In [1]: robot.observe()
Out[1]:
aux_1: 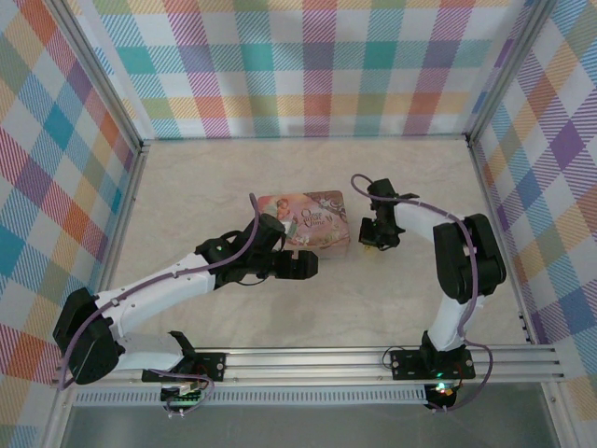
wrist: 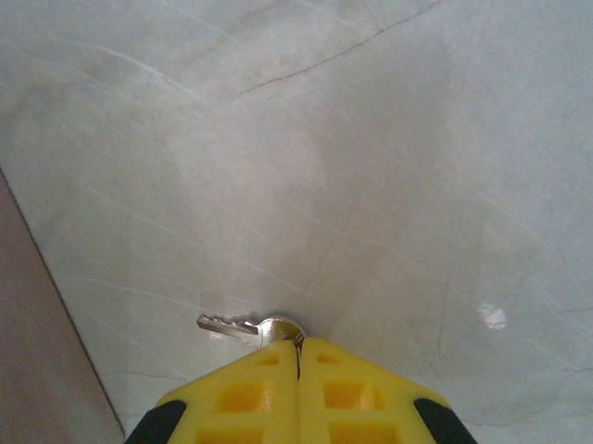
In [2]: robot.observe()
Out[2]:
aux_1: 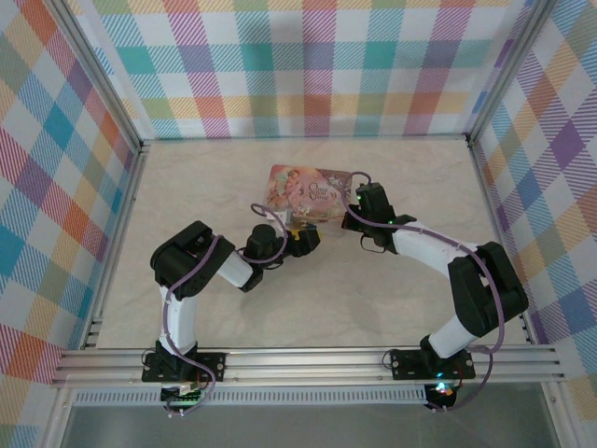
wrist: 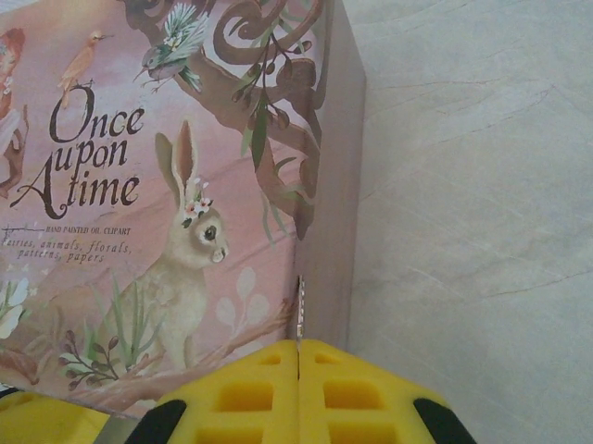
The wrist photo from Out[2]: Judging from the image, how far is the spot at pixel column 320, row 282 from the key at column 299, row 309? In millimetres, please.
22 millimetres
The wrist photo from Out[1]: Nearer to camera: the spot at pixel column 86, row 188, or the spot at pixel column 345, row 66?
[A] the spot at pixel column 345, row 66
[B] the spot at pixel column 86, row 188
[A] the spot at pixel column 345, row 66
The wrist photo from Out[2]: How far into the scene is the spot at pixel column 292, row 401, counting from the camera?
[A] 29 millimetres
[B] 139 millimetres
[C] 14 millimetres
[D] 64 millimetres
[D] 64 millimetres
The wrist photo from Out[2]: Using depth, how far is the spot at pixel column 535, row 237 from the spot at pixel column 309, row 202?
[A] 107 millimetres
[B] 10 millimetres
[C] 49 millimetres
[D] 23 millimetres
[A] 107 millimetres
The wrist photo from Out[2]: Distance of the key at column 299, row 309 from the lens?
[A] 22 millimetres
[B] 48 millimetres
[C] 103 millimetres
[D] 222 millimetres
[C] 103 millimetres
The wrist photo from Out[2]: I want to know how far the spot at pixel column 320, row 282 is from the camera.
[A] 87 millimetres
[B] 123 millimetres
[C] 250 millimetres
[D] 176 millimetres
[B] 123 millimetres
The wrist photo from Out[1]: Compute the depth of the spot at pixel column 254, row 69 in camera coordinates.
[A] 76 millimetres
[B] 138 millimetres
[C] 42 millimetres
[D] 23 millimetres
[A] 76 millimetres
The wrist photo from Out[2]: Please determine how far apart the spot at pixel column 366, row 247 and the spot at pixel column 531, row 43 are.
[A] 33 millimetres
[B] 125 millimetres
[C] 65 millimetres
[B] 125 millimetres
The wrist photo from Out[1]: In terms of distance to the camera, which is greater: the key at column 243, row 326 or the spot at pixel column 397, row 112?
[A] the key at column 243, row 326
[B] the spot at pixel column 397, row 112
[A] the key at column 243, row 326
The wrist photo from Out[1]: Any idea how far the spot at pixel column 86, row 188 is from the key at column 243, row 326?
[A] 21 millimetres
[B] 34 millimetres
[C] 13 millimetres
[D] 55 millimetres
[D] 55 millimetres
